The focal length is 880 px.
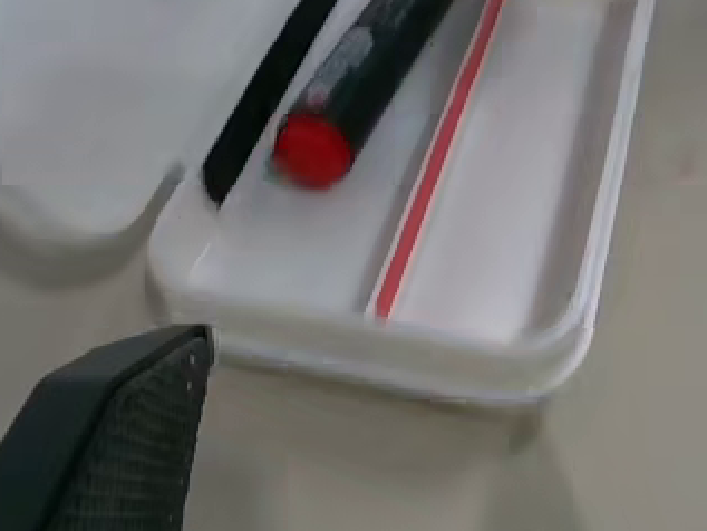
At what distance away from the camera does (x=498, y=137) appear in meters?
0.224

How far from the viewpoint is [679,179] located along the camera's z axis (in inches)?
8.51

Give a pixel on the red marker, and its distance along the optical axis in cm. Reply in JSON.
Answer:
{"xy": [386, 36], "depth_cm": 22.6}

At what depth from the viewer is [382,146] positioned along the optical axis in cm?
22.8

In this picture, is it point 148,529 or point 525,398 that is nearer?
point 148,529

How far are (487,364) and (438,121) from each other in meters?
0.081

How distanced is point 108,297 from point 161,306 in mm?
14

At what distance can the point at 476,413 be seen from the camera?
0.180 meters

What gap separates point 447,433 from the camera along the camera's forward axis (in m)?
0.178

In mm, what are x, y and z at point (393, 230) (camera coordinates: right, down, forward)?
(9, -8, 209)

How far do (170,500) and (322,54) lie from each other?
17.7 centimetres

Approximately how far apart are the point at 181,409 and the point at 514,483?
9.4cm

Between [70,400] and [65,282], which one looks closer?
[70,400]

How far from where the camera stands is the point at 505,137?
22.4 centimetres

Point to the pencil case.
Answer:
(578, 237)

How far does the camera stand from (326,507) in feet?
0.564

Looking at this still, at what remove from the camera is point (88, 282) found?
0.214m

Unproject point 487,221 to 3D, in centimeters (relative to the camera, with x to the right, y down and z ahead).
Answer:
(3.1, -1.0, 20.7)

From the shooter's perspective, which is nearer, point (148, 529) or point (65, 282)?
point (148, 529)
